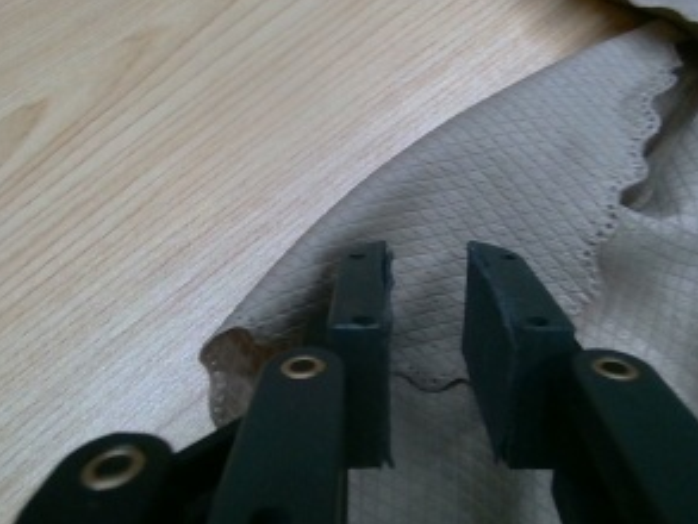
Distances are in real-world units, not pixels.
How much distance lies between the spot at x=32, y=279 and the spot at x=580, y=127, point to point? A rough figure will do. Tell me briefly.
Answer: The distance is about 129 millimeters.
depth from camera for the spot at x=611, y=186
A rough figure will do. Tell me briefly.
Answer: The depth is 95 millimeters.
camera to the spot at x=75, y=48 distance pls
A rough figure will do. Tell me briefly.
Answer: 153 millimeters or so.
